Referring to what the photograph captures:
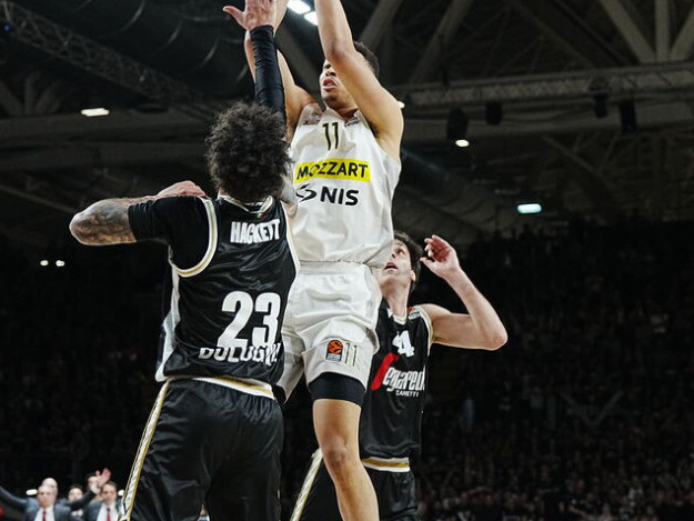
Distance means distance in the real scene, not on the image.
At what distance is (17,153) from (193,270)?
24401 mm

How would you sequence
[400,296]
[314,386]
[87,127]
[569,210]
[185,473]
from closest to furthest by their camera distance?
1. [185,473]
2. [314,386]
3. [400,296]
4. [87,127]
5. [569,210]

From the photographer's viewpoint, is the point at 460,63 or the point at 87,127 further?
the point at 460,63

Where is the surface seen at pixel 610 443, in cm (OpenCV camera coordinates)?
(502, 349, 2829)

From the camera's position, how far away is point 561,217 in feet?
132

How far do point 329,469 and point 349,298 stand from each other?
2.62ft

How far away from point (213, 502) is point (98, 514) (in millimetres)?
12941

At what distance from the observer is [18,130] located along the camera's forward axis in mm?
25771

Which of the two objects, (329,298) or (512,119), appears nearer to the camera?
(329,298)

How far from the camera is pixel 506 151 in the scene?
118 feet

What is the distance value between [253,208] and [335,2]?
4.62 feet

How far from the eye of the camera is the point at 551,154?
36.4m

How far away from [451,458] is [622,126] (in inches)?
330

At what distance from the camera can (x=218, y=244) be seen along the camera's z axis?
5779mm

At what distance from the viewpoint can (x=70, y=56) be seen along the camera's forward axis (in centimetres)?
2108

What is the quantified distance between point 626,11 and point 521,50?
13.8 metres

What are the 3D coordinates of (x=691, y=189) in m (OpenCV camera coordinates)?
(10.57, -2.18, 45.43)

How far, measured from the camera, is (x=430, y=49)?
24.0 metres

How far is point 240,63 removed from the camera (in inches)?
887

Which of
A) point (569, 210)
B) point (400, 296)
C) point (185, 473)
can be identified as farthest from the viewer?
point (569, 210)

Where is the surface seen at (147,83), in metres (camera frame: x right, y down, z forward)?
(-2.98, -2.63, 22.06)

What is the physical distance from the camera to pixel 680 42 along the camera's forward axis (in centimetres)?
2067

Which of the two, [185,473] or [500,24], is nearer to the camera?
[185,473]
